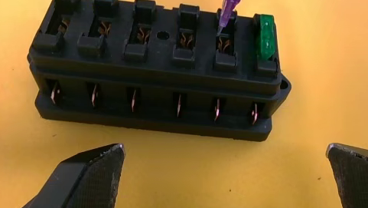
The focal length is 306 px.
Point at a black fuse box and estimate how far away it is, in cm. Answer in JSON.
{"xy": [160, 68], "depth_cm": 11.3}
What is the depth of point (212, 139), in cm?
13.4
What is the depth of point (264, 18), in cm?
12.5
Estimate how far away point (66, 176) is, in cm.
7.0
